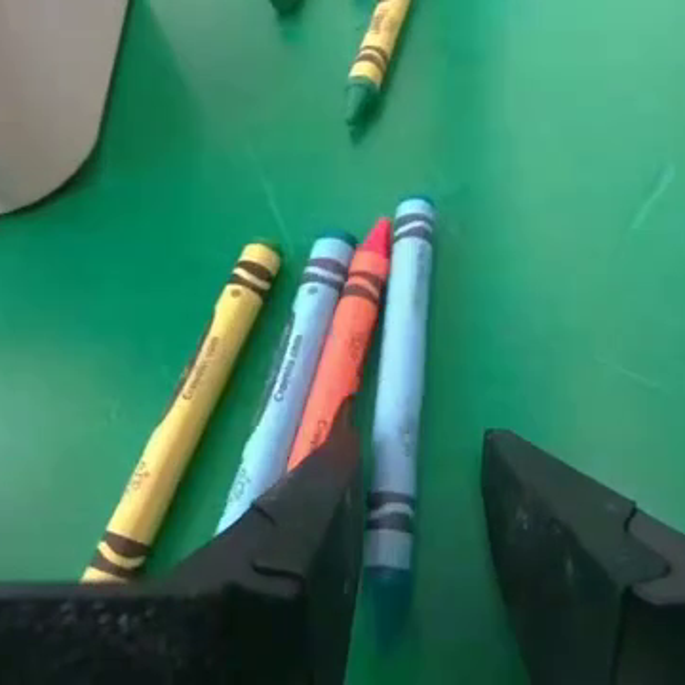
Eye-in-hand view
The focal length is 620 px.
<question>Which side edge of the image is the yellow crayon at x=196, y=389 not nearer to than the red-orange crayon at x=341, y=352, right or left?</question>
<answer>Right</answer>
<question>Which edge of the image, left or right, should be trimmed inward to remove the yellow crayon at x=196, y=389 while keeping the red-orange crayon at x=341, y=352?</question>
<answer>Left</answer>
